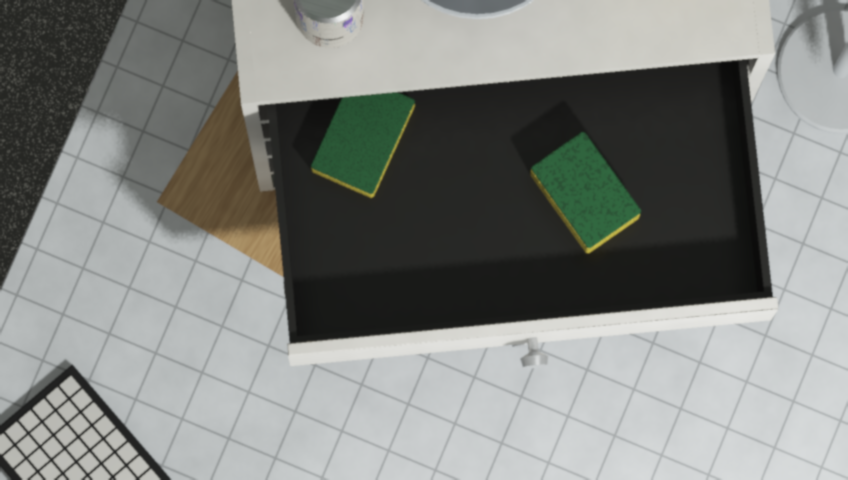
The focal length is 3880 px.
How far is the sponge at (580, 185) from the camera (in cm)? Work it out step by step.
Actual size ≈ 10.1 cm
Endpoints: (555, 150), (615, 234)
Apparent size = √((615 − 555)² + (234 − 150)²) = 103 px
Distance from the camera = focal length × actual size ÷ apparent size = 3880 × 10.1 ÷ 103 = 380.5 cm
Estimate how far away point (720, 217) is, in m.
3.806
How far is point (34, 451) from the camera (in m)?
4.165
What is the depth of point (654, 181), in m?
3.811
